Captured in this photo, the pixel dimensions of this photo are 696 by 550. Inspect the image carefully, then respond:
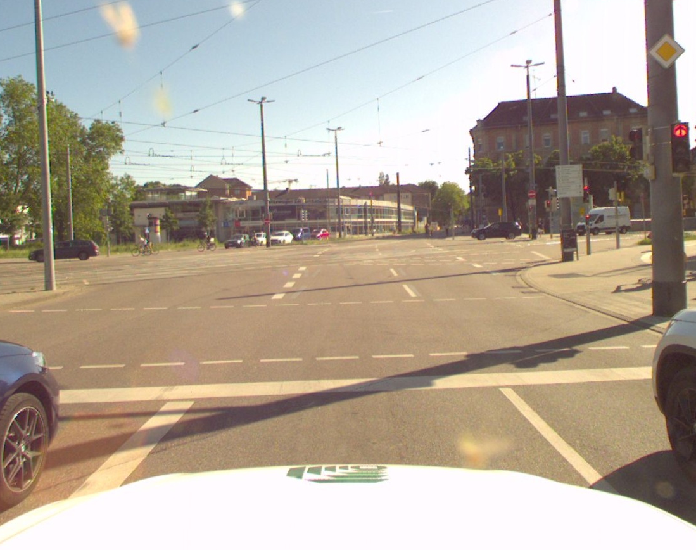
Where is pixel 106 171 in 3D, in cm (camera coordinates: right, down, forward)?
(-2938, -1233, 7254)

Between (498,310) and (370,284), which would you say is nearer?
(498,310)

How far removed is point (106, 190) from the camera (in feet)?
242

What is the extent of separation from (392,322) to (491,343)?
229cm

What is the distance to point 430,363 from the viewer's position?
7193 millimetres

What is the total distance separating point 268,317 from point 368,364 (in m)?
4.42

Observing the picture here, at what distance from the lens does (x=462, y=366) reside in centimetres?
711

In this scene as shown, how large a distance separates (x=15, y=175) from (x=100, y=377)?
225 feet

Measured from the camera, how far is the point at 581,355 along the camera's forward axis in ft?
24.6

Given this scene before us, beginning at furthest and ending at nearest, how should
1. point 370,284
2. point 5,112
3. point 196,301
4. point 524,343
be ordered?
point 5,112, point 370,284, point 196,301, point 524,343

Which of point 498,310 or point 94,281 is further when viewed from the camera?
point 94,281

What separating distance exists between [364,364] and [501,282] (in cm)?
1127

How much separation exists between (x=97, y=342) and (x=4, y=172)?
63.2m

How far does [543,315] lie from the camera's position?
10.9m

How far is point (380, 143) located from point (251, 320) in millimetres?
21252

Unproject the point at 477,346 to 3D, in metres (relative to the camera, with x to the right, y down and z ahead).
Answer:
(1.65, 0.91, 8.11)

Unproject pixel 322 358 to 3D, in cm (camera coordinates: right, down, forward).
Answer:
(-33, 97, 745)

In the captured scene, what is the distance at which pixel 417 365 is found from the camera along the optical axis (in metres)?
7.12

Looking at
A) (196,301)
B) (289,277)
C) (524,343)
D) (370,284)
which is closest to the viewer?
(524,343)

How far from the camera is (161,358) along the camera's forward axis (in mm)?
7704

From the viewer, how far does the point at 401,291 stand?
1581 centimetres

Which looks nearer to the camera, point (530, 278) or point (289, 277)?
point (530, 278)

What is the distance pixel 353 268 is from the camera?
933 inches
